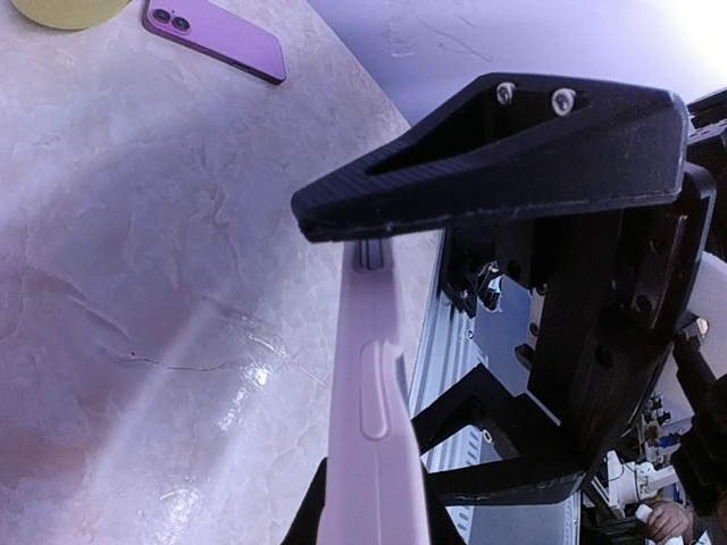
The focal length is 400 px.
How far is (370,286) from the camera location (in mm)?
75

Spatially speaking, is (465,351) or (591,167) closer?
(591,167)

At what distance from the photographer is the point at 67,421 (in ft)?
0.430

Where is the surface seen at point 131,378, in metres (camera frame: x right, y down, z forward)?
(-0.111, 0.050, 0.163)

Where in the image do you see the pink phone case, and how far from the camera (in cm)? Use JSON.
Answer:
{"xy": [370, 454], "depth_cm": 4.7}

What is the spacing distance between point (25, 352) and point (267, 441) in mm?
137

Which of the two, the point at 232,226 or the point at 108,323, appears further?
the point at 232,226

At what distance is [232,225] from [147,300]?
0.081 meters

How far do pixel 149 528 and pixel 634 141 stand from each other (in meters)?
0.220

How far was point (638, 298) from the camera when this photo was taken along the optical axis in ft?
0.321

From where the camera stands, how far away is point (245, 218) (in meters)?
0.257

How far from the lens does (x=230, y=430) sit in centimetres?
19.4

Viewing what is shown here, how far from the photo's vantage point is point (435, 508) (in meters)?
0.067

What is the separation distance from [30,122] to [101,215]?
0.233 feet

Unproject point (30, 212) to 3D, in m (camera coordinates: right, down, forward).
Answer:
(-0.161, -0.029, 0.144)

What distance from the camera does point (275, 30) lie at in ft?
1.215

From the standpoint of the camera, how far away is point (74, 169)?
169mm

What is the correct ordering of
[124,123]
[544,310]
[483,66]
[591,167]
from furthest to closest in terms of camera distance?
1. [483,66]
2. [124,123]
3. [544,310]
4. [591,167]

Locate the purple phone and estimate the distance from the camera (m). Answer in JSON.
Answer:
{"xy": [215, 40], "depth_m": 0.281}
